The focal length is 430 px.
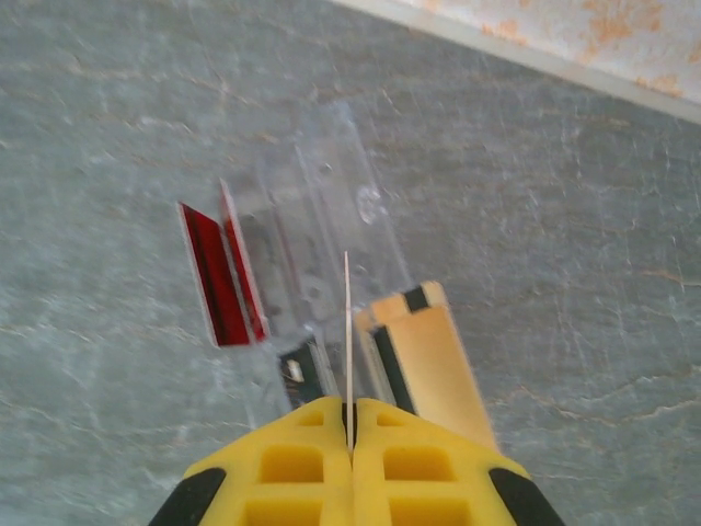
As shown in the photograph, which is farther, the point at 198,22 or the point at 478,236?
the point at 198,22

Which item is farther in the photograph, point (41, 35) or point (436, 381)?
point (41, 35)

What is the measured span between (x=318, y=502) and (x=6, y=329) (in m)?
0.304

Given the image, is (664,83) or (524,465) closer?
(524,465)

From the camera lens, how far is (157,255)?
28.8 cm

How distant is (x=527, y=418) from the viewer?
0.285 metres

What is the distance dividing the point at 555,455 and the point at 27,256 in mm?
373

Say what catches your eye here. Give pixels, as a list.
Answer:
- thin card (347, 330)
- clear tray (330, 209)

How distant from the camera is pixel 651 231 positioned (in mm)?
324

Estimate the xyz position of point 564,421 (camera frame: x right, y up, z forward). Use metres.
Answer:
(0.141, -0.109, 0.286)

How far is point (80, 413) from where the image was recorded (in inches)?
10.32

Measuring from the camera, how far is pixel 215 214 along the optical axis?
297mm

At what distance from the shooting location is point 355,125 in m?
0.321

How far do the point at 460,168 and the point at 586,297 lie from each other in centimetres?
13.1

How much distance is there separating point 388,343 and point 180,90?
249 millimetres

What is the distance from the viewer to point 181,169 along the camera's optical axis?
30.3cm

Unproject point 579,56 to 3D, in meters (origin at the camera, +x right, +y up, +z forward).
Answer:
(0.190, 0.172, 0.358)

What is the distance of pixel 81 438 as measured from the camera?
0.259 m
